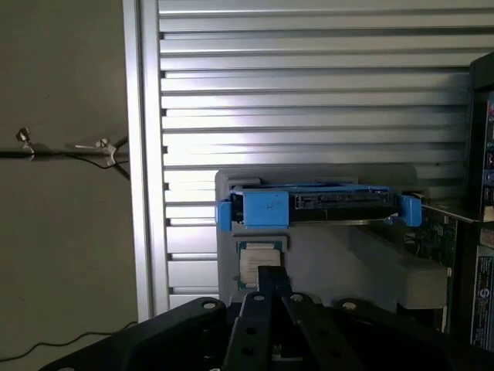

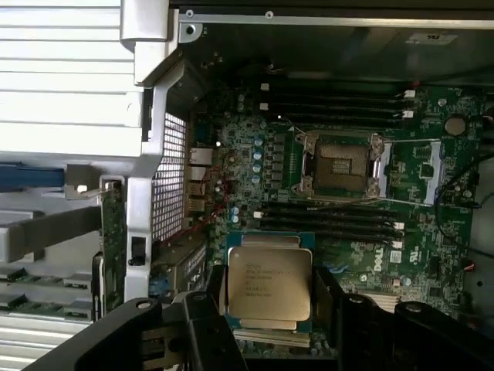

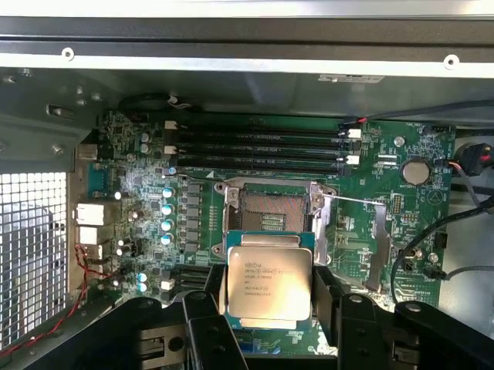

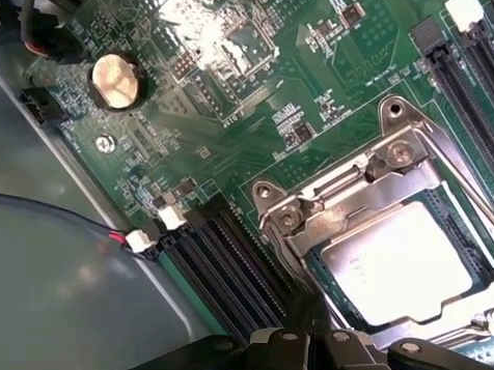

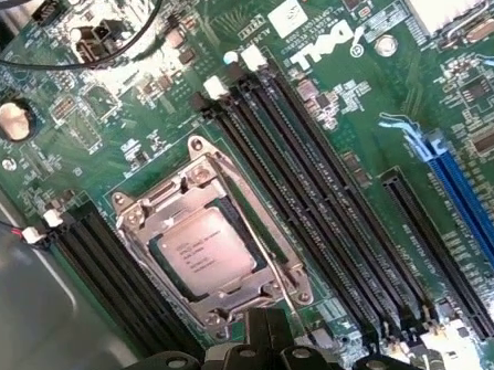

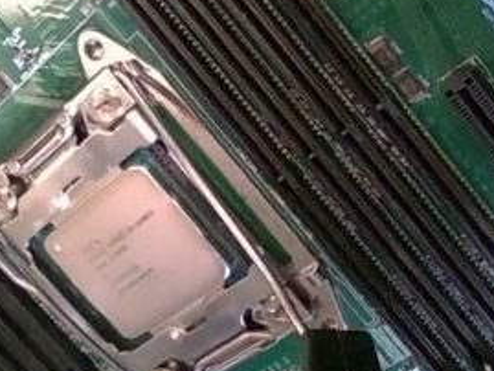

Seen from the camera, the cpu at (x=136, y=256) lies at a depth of 19.6 cm.
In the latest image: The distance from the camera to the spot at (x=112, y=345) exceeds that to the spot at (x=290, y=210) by 3.4 cm.
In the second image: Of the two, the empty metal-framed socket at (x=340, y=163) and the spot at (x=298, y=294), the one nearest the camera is the spot at (x=298, y=294).
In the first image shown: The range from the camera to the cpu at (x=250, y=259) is 31.4 cm.
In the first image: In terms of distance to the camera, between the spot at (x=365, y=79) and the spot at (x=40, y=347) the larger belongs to the spot at (x=40, y=347).
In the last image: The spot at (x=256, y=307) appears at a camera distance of 19.4 cm.
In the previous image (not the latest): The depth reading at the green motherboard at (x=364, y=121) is 19.1 cm.
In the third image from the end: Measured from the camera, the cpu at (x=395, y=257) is 14.1 cm away.
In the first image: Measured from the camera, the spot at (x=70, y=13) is 109.9 cm away.
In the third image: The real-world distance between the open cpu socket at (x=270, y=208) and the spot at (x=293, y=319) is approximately 12.6 cm.
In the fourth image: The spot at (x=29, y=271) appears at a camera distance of 14.3 cm.
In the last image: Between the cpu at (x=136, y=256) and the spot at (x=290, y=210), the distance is 4.5 cm.
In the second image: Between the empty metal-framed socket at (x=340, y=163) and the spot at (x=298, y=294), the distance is 22.5 cm.
